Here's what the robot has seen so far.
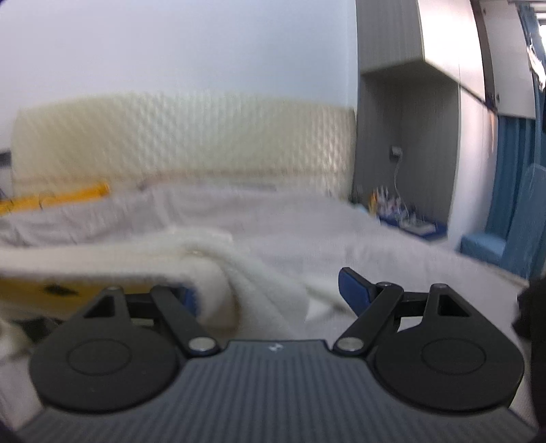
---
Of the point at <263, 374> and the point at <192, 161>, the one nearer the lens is the point at <263, 374>.
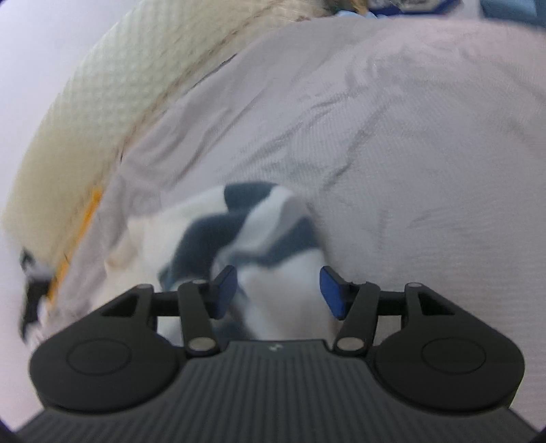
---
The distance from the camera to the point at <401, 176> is 0.227 m.
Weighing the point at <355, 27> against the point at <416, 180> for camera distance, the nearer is the point at <416, 180>.
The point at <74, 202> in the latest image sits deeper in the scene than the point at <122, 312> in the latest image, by 0.716 m.
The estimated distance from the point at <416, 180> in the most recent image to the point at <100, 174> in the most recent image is 1.008 m.
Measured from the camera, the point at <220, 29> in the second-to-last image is 1.000 m away.
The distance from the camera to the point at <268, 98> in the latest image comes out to 0.516 m.
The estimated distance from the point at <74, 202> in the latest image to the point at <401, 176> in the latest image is 1.106 m.
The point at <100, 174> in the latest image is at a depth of 0.796 m.
